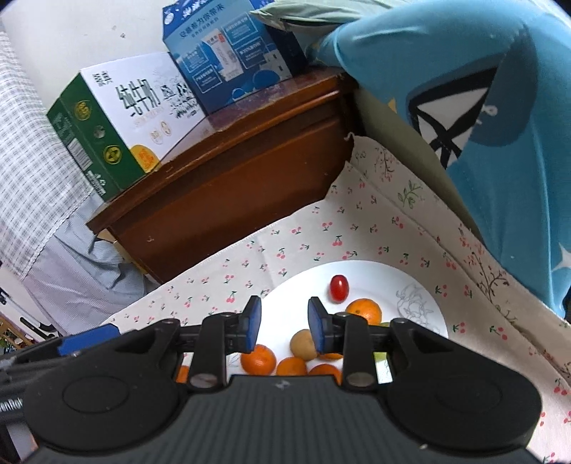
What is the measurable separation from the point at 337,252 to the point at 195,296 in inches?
8.37

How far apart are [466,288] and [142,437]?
0.237 meters

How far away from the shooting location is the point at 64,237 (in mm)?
505

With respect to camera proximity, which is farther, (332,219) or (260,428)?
(332,219)

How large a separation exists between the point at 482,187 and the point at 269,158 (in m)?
0.289

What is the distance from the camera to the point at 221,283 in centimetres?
36.6

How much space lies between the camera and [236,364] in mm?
247

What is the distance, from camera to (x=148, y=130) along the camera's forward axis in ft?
1.207

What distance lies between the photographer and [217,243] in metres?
0.454

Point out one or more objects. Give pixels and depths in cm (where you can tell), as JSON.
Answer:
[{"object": "plate", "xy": [410, 282], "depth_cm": 22.6}, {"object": "tomato", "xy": [338, 287], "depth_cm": 25.5}, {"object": "orange", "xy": [364, 309]}]

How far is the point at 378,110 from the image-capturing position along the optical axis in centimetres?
25.7

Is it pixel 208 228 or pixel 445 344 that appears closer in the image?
pixel 445 344

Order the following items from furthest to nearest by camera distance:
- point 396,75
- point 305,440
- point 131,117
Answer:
point 131,117 > point 396,75 > point 305,440

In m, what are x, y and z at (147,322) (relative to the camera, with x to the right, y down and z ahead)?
(-0.217, 0.134, 0.376)

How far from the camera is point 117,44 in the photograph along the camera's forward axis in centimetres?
49.7

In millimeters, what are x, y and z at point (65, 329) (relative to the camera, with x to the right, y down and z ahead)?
(-642, 264, 556)

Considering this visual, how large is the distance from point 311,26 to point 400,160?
0.270 metres

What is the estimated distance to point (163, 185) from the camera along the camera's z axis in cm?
35.8
